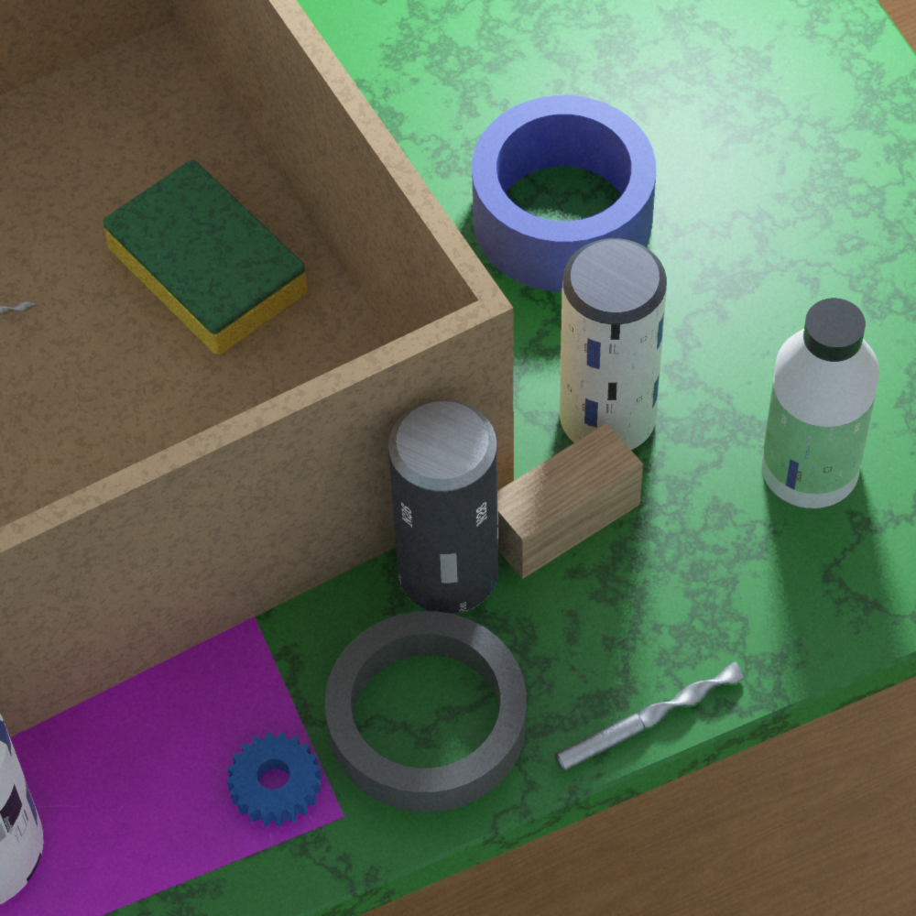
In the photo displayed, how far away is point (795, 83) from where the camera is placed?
1602mm

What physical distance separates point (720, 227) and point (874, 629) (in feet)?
0.886

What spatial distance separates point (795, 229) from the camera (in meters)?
1.546

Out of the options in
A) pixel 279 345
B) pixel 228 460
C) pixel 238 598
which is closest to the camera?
pixel 228 460

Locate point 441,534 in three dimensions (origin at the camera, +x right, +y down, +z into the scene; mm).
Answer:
(-8, 38, 1343)

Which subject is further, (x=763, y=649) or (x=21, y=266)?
(x=21, y=266)

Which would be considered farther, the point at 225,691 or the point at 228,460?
the point at 225,691

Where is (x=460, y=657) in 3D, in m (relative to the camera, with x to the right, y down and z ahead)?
(0.001, 0.103, 1.399)

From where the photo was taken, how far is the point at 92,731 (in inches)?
54.58

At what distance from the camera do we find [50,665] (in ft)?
4.430

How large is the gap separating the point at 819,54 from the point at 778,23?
1.33 inches

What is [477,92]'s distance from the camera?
1.603m

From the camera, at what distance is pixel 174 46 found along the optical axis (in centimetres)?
162.3

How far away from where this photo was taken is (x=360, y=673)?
137.9 cm

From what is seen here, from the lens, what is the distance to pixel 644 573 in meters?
1.429

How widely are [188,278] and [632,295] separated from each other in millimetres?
276

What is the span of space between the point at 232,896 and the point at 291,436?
0.233 metres

